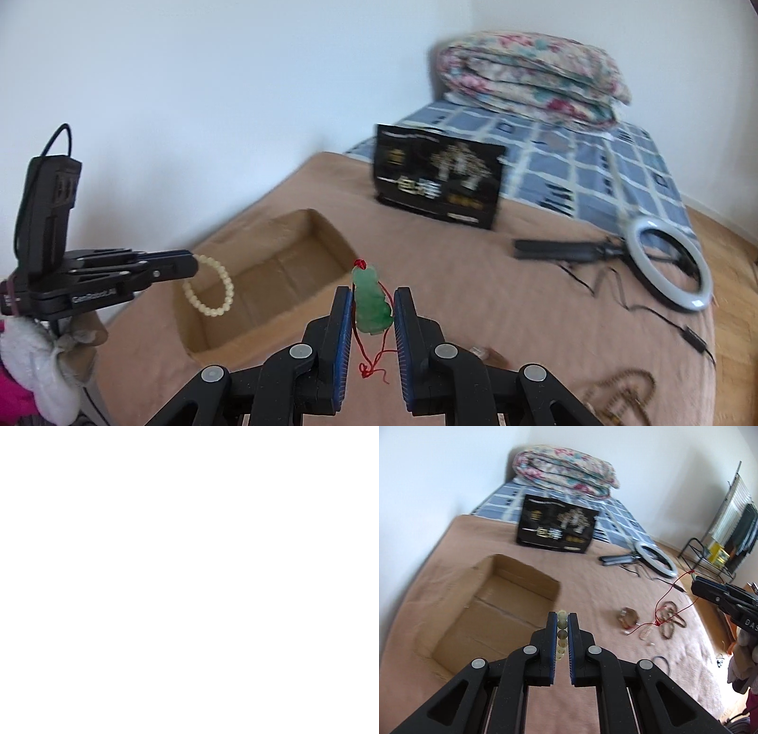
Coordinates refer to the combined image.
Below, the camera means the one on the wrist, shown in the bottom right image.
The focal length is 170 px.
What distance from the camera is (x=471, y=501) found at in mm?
540

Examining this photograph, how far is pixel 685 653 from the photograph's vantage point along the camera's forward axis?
0.37 meters

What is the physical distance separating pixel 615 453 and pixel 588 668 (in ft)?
5.59

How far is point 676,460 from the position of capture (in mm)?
1157

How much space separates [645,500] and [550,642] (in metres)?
1.91

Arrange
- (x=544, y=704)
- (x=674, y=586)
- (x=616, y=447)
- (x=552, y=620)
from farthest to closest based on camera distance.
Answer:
(x=616, y=447), (x=674, y=586), (x=544, y=704), (x=552, y=620)

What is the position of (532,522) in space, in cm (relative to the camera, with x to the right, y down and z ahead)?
(-9.9, -15.8, 43.1)

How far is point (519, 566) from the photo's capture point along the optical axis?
1.094 ft

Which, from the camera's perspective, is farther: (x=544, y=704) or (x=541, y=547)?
(x=541, y=547)

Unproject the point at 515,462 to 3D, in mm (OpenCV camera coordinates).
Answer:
(-318, -722, 801)

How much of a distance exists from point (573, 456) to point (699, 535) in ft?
7.00

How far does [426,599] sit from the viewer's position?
252 millimetres

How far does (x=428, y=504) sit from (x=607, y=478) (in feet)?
3.34

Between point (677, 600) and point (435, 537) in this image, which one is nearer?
point (435, 537)

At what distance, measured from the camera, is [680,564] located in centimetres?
170.5

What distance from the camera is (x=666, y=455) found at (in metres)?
1.14

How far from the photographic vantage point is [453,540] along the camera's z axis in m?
0.39

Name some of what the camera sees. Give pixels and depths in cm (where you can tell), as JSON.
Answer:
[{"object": "open cardboard box", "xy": [496, 610], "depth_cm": 30.0}, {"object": "brown bead necklace", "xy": [672, 621]}, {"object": "folded floral quilt", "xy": [566, 470], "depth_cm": 91.2}, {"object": "tan blanket", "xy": [587, 572], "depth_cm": 48.4}, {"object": "blue checked sheet", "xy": [617, 518], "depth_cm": 99.7}, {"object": "pale bead bracelet", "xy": [562, 637]}]
